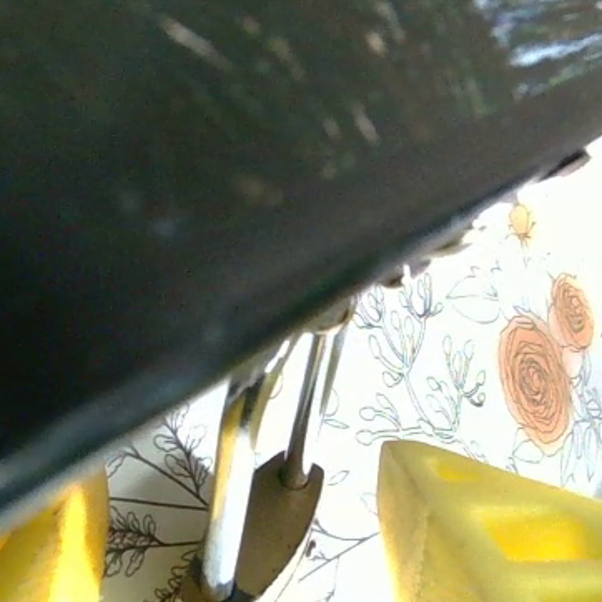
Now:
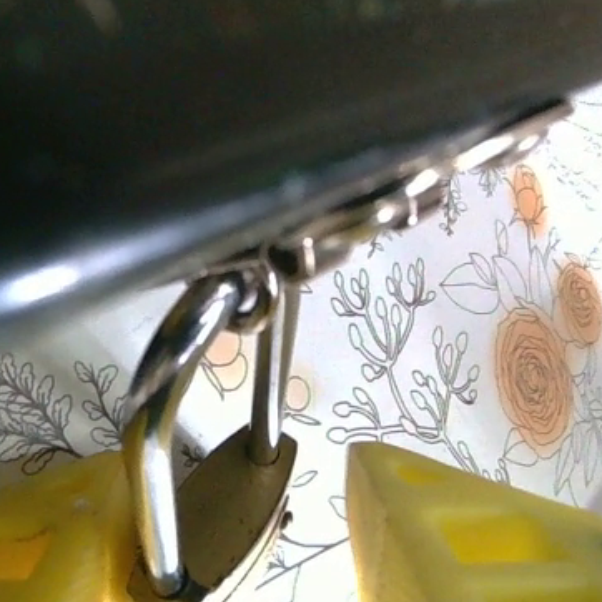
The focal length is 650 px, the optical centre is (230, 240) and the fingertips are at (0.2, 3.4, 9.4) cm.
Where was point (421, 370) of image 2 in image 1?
[434, 376]
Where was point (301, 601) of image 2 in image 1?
[341, 593]
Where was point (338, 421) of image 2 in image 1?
[364, 424]
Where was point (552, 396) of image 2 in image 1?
[553, 397]
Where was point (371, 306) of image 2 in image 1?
[387, 319]
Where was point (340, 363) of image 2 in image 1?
[363, 371]
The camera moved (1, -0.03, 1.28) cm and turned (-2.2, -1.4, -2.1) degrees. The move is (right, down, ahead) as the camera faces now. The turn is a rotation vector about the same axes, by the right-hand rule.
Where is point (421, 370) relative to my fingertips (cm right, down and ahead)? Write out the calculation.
In image 1: (434, 376)
Lens distortion: small
Corrected for the turn = (434, 376) rotated by (2.2, 1.4, 2.1) degrees = (445, 359)
Shift in x = 445 − 421 = 24 px
Pixels from centre = 445 − 230 = 215 px
Depth = (focal length × move right − pixels from centre × move ahead) / shift = (650 × 1 − 215 × 1.28) / 24 = (650 − 275.2) / 24 = 374.8 / 24 = 15.6 cm
Right of the camera = (x − centre x) × depth / focal length = (421 − 230) × 15.6 / 650 = 4.6 cm
Down from the camera = (y − centre y) × depth / focal length = (370 − 240) × 15.6 / 650 = 3.1 cm
Offset = (right, down, depth) − fingertips = (4.6, 3.1, 15.6) − (0.2, 3.4, 9.4) = (4.4, -0.3, 6.2) cm
Between the fingers? no
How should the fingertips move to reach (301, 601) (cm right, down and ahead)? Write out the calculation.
In image 1: (341, 593)
Lens distortion: small
Corrected for the turn = (341, 593) rotated by (2.2, 1.4, 2.1) degrees = (343, 567)
Shift in x = 343 − 301 = 42 px
Pixels from centre = 343 − 230 = 113 px
Depth = (focal length × move right − pixels from centre × move ahead) / shift = (650 × 1 − 113 × 1.28) / 42 = (650 − 144.64) / 42 = 505.36 / 42 = 12.0 cm
Right of the camera = (x − centre x) × depth / focal length = (301 − 230) × 12.0 / 650 = 1.3 cm
Down from the camera = (y − centre y) × depth / focal length = (601 − 240) × 12.0 / 650 = 6.7 cm
Offset = (right, down, depth) − fingertips = (1.3, 6.7, 12.0) − (0.2, 3.4, 9.4) = (1.1, 3.3, 2.6) cm
Between the fingers? no
